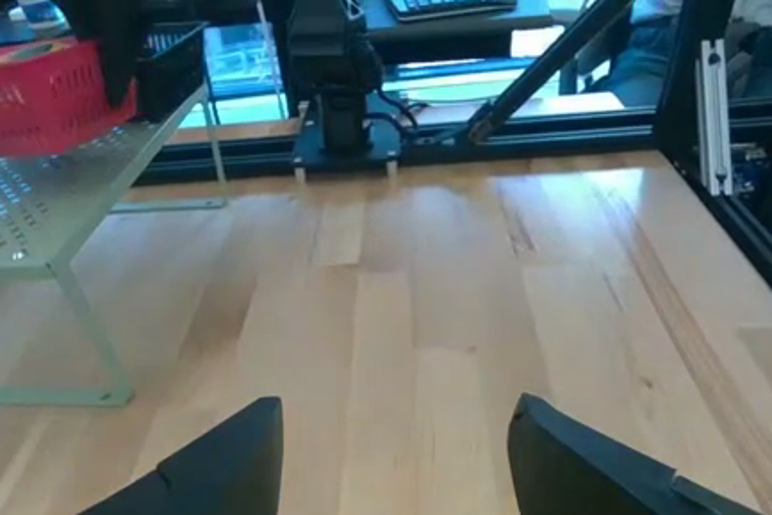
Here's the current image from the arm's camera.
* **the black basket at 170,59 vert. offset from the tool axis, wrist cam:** Up: 0.098 metres.
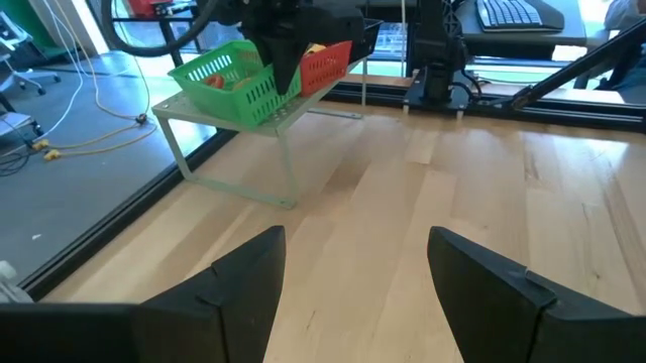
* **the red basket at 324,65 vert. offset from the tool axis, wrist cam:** Up: 0.057 metres.
